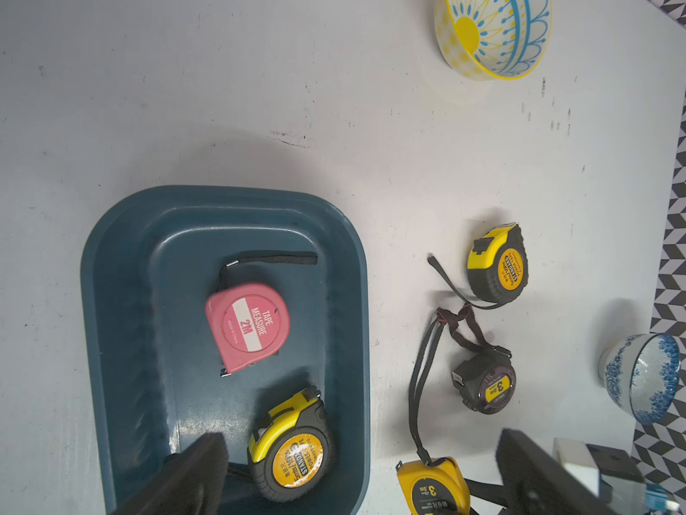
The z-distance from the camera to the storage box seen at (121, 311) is 0.182 m.
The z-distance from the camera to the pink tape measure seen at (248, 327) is 0.233 m.
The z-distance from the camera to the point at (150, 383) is 0.212 m.
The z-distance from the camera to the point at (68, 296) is 0.207 m.
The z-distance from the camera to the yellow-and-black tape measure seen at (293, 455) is 0.229 m.
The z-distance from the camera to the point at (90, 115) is 0.213 m.
